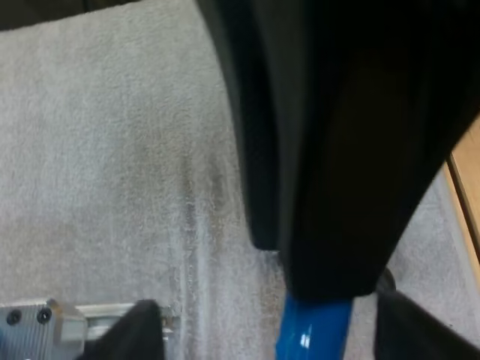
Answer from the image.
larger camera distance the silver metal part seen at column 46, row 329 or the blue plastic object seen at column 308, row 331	the silver metal part
